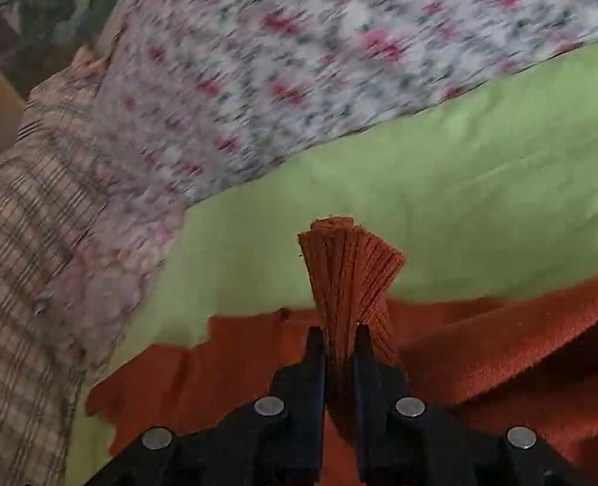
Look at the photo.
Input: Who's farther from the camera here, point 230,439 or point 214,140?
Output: Point 214,140
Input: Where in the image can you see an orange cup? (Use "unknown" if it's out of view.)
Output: unknown
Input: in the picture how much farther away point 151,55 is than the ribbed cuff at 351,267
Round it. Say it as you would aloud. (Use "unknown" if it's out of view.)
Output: Thirty-four centimetres
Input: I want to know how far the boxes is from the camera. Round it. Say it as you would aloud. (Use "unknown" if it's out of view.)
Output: unknown
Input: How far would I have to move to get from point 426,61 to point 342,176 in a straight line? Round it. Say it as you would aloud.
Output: Sixteen centimetres
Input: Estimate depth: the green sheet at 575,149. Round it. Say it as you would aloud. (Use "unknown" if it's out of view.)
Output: Twenty-two centimetres
